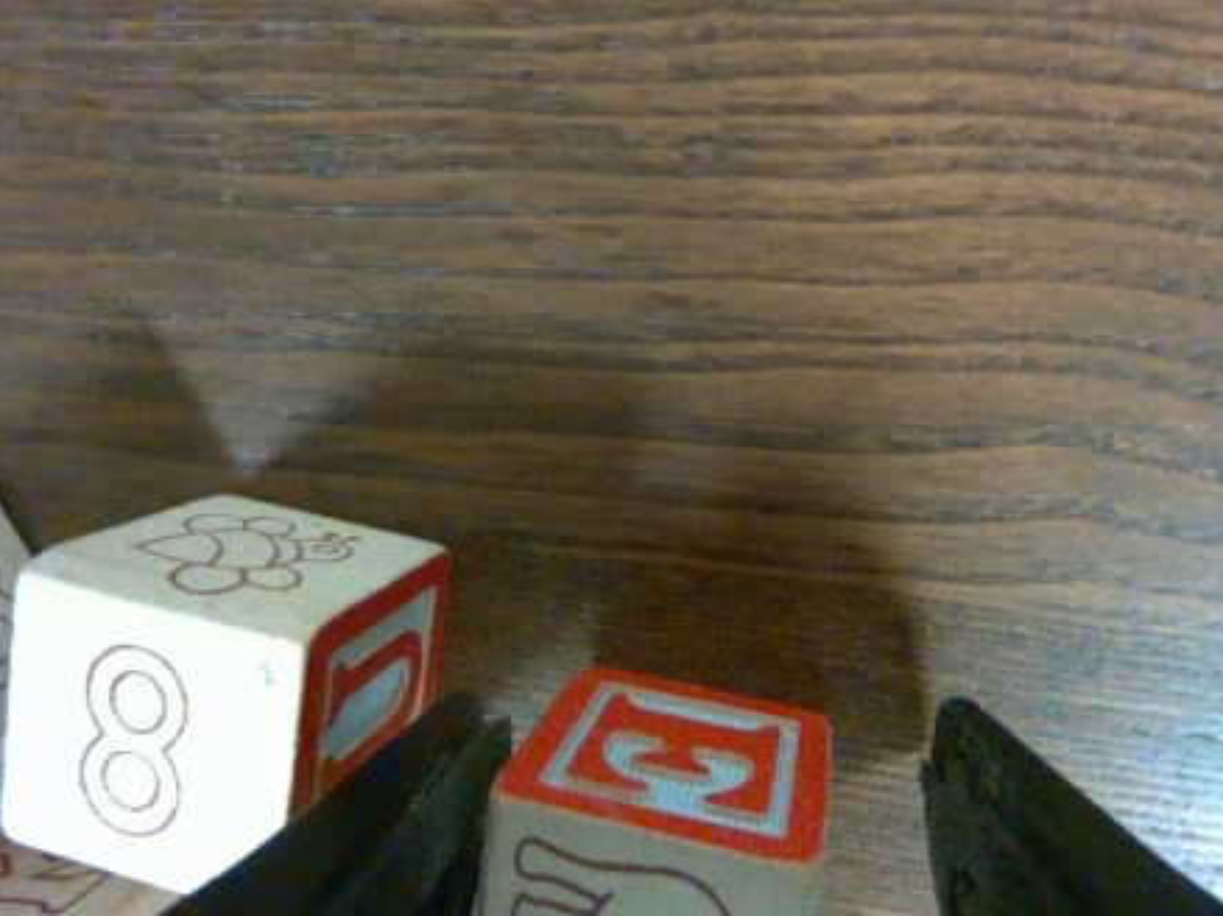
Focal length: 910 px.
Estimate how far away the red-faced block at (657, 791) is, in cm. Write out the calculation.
Real span ≈ 3.0 cm
Endpoints: (495, 791), (827, 791)
Span in pixels = 827 - 495 = 332 px
Depth = focal length * real span / span in pixels = 910 * 3.0 / 332 = 8.2 cm
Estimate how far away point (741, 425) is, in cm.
10.3
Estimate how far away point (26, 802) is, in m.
0.09
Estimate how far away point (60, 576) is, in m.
0.09
